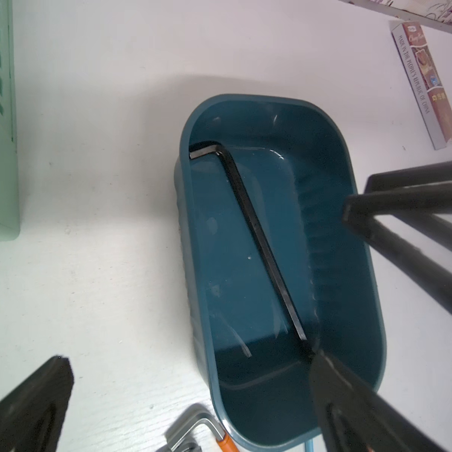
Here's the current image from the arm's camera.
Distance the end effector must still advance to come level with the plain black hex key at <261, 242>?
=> 15.9 centimetres.
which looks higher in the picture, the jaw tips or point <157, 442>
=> The jaw tips.
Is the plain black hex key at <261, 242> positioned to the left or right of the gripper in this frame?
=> Right.
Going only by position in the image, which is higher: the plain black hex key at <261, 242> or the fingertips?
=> The plain black hex key at <261, 242>.
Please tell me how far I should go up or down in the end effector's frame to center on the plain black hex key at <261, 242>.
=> 4.5 centimetres down.
